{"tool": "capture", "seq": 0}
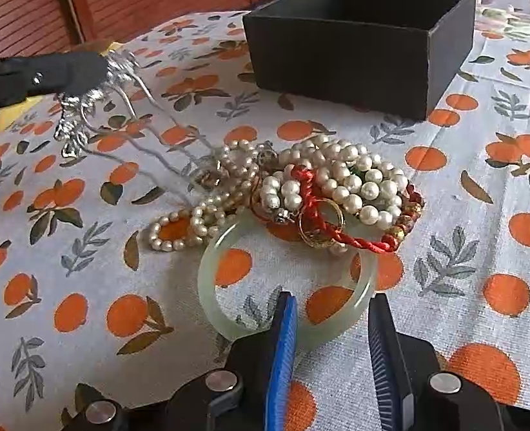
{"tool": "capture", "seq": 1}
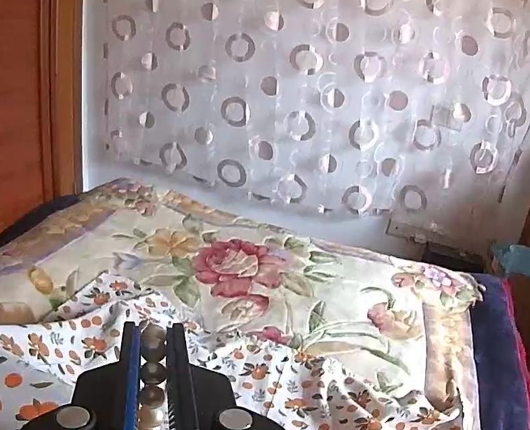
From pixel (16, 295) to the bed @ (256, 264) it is 666 mm.
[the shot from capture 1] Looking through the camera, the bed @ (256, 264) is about 1203 mm away.
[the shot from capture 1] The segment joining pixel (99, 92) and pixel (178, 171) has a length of 643 mm.
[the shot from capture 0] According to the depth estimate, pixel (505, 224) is 150 mm from the camera.
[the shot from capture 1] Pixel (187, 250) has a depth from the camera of 1215 mm.
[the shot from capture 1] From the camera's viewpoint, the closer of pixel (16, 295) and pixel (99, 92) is pixel (16, 295).
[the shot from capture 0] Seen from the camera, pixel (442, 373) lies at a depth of 76 mm.
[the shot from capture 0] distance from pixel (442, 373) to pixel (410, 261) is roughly 77 mm
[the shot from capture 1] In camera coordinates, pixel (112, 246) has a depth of 1122 mm.
